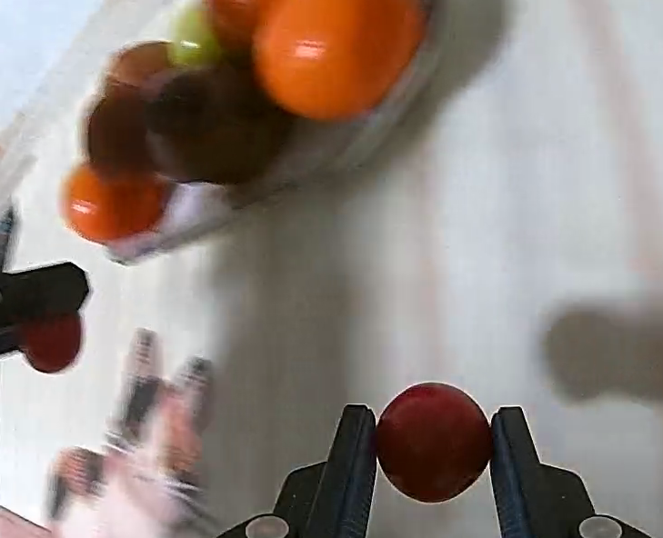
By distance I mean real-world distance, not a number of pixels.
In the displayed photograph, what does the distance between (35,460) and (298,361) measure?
14.81 inches

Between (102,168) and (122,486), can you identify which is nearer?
(102,168)

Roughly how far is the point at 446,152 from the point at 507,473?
150 mm

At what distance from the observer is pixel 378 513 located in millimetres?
195

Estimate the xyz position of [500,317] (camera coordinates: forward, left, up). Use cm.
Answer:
(18.1, -5.6, -1.6)

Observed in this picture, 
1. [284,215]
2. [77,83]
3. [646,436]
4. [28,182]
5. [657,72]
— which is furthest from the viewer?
[28,182]

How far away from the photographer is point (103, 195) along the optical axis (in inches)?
12.13

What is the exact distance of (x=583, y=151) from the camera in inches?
6.83

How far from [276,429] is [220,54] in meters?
0.189

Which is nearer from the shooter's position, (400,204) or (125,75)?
(400,204)

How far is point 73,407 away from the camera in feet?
1.334

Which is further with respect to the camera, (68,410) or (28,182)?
(28,182)

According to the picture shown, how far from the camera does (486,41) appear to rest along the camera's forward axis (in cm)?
21.4

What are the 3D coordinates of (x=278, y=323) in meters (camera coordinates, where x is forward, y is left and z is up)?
(0.256, 0.024, -0.025)

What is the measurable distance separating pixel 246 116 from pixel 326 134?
0.037m

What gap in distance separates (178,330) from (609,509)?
24.6cm

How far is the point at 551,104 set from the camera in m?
0.187

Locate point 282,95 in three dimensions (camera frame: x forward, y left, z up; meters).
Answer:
(0.199, 0.019, 0.063)

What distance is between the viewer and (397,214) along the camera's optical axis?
223 mm

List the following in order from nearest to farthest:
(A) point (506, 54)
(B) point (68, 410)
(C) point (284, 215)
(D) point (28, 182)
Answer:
1. (A) point (506, 54)
2. (C) point (284, 215)
3. (B) point (68, 410)
4. (D) point (28, 182)

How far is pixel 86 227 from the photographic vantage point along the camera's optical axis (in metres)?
0.317

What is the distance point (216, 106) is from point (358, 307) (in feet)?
0.347

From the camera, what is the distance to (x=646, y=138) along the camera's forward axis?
159 mm
